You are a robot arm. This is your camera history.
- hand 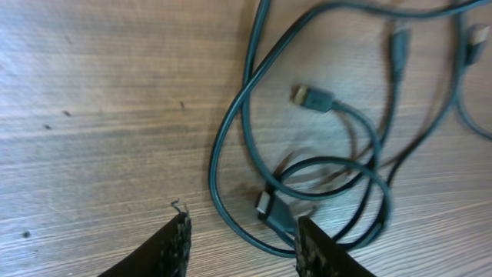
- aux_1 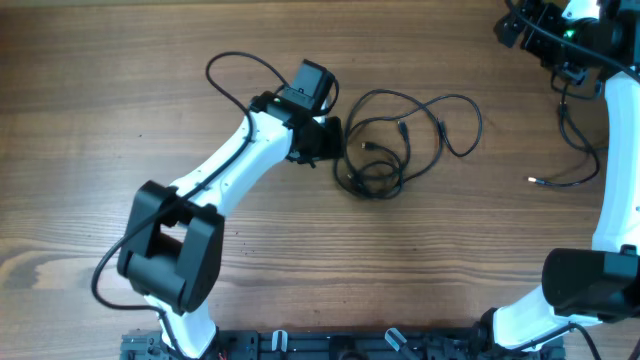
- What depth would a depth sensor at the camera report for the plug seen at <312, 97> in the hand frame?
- The plug seen at <312, 97> in the hand frame is at a depth of 17.4 centimetres.
